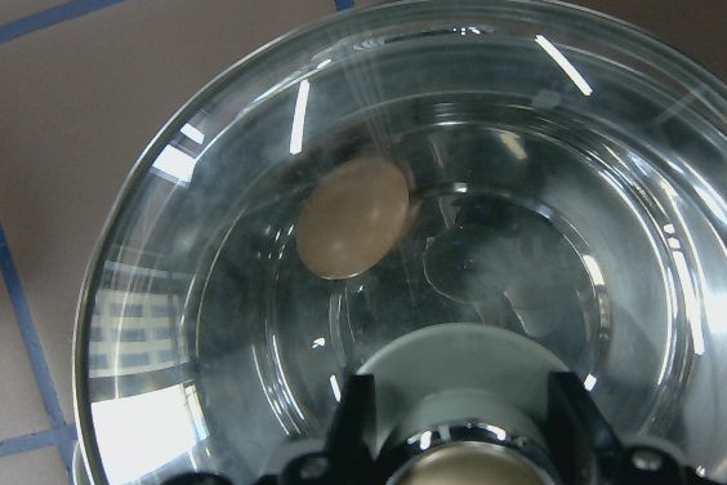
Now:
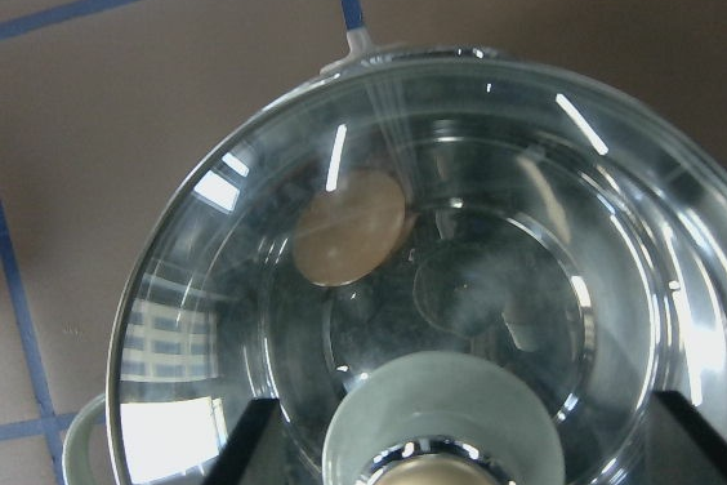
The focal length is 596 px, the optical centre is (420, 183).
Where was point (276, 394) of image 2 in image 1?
[287, 391]
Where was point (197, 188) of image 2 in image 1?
moved
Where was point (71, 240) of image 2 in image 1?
[71, 248]
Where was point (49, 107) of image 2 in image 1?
[42, 115]
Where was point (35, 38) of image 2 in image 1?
[23, 44]
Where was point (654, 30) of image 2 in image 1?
[653, 2]
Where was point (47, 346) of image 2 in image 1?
[53, 356]
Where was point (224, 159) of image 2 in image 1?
moved
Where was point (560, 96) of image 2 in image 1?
moved
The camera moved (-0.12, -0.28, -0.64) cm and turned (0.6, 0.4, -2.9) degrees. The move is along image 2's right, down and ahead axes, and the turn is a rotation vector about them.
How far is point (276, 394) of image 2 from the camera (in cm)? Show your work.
Same point in image 1: (287, 391)
Lens distortion: small
Corrected for the turn = (287, 391) rotated by (-0.6, -0.4, 2.9) degrees = (272, 391)
Disparity in x = 272 - 276 = -4 px, too small to triangulate
Depth by eye: about 26.6 cm
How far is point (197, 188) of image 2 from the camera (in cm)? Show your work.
Same point in image 1: it moved, so can't triangulate
Depth by eye: about 21.3 cm
